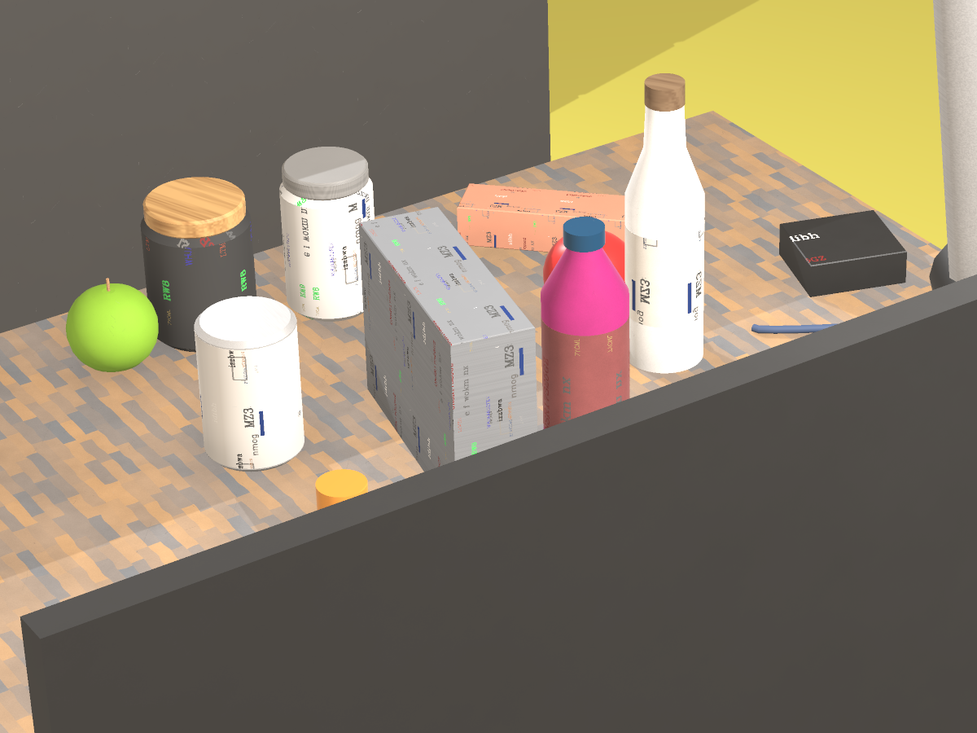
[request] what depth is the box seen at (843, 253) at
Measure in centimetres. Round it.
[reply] Somewhere near 251 cm.
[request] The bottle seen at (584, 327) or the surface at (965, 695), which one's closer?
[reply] The surface at (965, 695) is closest.
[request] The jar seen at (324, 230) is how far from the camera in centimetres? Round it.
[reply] 245 cm from the camera.
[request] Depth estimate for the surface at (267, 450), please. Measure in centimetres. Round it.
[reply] It's 230 cm away.
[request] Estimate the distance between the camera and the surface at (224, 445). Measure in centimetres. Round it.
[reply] 230 cm, roughly.
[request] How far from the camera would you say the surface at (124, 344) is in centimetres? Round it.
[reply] 240 cm, roughly.
